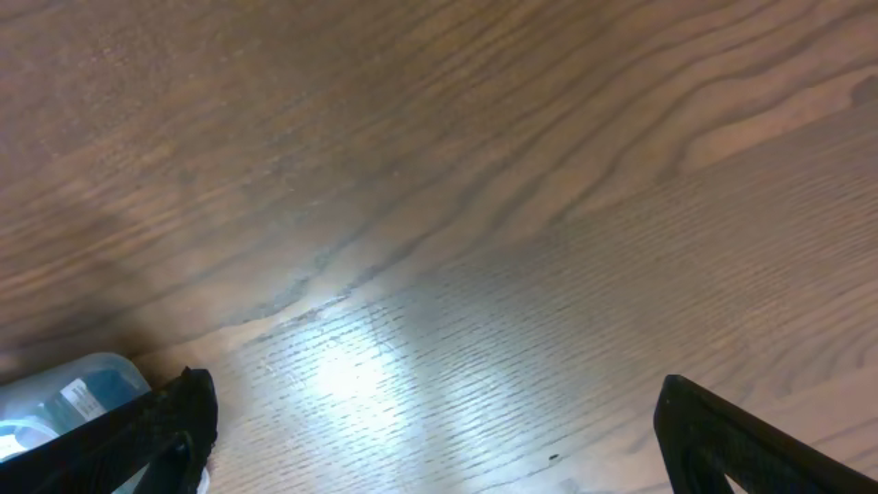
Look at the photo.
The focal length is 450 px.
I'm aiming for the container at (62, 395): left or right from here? Left, judging by the image.
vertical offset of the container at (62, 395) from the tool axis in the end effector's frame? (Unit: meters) The gripper should go 0.081 meters down.
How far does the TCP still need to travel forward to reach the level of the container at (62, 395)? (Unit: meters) The container at (62, 395): 0.088 meters.
